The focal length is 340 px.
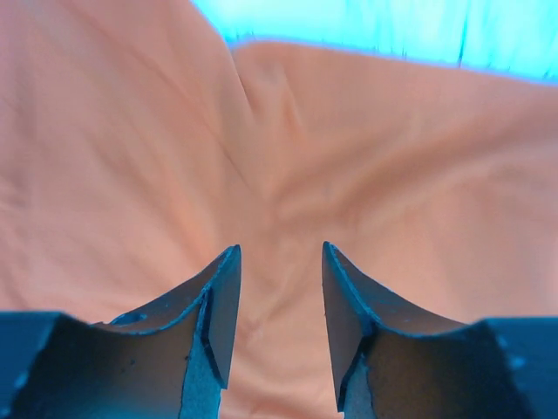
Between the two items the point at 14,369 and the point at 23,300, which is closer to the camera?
the point at 14,369

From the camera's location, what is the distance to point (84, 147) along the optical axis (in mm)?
202

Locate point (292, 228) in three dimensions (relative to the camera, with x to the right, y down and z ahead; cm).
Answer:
(0.6, 1.2, 24.2)

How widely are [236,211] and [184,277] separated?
5.6 centimetres

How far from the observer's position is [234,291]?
0.122 meters

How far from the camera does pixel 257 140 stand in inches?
8.79

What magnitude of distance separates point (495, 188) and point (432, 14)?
0.464 feet

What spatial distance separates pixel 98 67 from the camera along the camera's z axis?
19.6cm

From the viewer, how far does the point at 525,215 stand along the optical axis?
0.285 m

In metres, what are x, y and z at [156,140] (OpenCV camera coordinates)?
(-0.079, -0.043, 0.211)

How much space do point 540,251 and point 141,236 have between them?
0.325m

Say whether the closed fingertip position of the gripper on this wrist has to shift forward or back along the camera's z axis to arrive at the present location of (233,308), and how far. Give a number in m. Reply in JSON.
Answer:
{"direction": "back", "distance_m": 0.029}

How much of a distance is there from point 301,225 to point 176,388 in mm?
185

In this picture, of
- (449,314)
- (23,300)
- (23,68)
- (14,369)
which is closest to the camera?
(14,369)

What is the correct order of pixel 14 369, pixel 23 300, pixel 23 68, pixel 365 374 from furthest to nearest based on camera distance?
1. pixel 23 300
2. pixel 23 68
3. pixel 365 374
4. pixel 14 369

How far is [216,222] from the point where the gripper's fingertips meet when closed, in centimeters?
9.2

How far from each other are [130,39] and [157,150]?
0.064 meters

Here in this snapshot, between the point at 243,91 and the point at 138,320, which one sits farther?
the point at 243,91

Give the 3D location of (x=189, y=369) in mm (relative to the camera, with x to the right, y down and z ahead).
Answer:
(-19, 32, 68)

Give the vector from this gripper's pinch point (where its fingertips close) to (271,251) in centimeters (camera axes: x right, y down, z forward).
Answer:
(-0.7, 1.0, 9.3)

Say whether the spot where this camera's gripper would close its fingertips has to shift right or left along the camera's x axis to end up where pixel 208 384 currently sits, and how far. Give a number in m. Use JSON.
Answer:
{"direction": "left", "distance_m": 0.017}

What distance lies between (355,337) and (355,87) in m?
0.197

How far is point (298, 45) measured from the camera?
0.731 feet

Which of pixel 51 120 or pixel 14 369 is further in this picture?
pixel 51 120

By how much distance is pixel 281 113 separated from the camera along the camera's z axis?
0.224m

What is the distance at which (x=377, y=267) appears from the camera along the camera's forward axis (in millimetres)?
262

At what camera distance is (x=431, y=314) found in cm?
7.9
